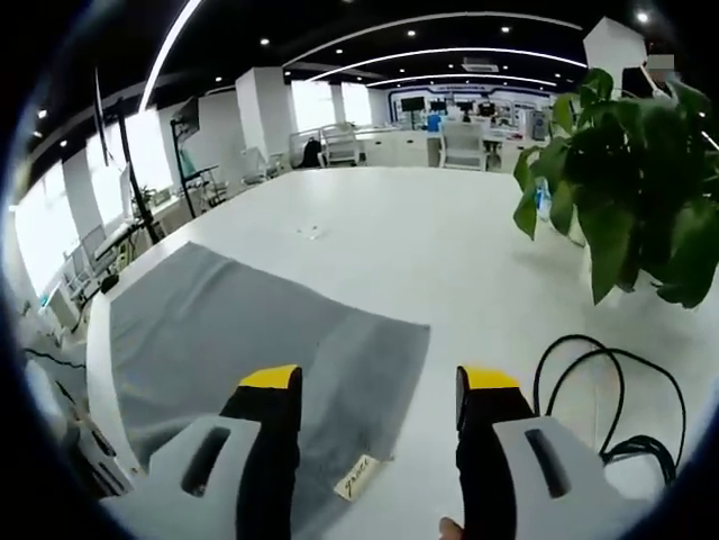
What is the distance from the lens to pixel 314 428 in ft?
0.519

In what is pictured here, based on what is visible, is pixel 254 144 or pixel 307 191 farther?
pixel 254 144

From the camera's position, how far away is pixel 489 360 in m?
0.191

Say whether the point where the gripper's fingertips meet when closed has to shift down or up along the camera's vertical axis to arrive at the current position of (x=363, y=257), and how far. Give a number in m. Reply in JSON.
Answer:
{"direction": "up", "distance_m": 0.065}

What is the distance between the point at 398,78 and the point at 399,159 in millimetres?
5124

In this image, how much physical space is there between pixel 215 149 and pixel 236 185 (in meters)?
1.751

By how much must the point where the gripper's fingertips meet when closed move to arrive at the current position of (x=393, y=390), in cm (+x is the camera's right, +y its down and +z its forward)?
(0.7, 5.4, 5.6)

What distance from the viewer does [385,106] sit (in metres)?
5.965

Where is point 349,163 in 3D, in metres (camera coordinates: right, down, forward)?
(-0.279, -1.248, 2.807)

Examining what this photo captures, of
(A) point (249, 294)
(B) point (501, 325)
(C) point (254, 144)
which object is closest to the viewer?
(B) point (501, 325)

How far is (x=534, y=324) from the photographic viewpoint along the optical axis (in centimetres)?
21.1

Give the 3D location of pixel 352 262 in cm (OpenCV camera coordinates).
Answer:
(-3.0, -0.1, 35.9)

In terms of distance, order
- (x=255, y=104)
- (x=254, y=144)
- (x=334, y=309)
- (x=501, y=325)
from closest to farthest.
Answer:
(x=501, y=325), (x=334, y=309), (x=255, y=104), (x=254, y=144)

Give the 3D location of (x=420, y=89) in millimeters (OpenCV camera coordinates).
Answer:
(1407, -5035, 5470)

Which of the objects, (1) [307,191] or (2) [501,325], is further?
(1) [307,191]

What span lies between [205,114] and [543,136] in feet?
19.358

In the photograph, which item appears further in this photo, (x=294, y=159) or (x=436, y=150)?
(x=294, y=159)

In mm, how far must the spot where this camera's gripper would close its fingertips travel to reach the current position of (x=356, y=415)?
84

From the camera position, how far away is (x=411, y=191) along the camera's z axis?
0.611 meters

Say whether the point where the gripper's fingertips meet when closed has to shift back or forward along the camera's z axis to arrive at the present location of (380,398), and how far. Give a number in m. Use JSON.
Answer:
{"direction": "forward", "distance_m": 0.050}

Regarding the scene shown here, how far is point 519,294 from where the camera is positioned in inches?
9.95

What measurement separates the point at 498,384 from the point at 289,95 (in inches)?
242.32

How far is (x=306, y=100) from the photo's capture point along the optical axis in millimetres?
4740

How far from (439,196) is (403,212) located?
0.130 metres

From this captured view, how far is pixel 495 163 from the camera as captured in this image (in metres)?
2.081

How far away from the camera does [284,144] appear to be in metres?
4.073

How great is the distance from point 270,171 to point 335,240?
3631 millimetres
